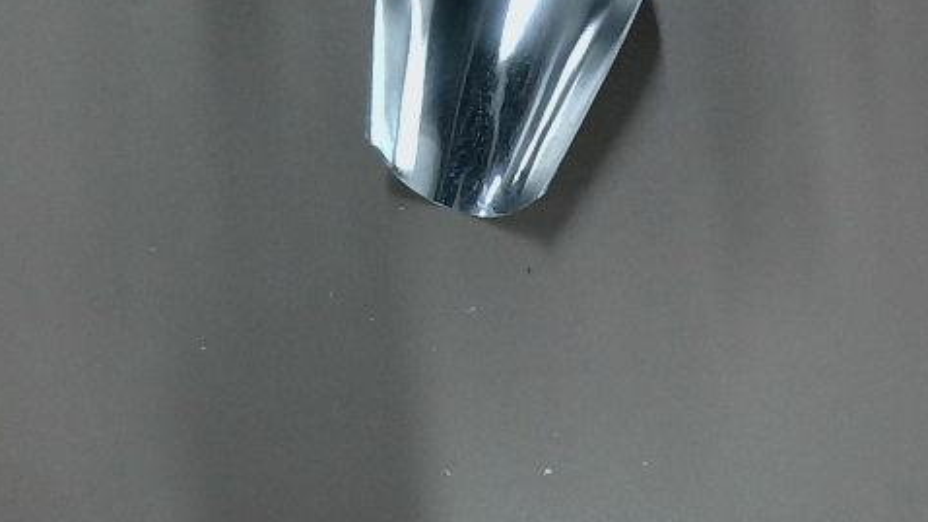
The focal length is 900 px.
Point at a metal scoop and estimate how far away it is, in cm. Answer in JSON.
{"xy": [501, 41], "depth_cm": 31.9}
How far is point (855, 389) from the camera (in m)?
0.351
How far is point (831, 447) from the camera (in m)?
0.351
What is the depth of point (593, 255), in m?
0.350
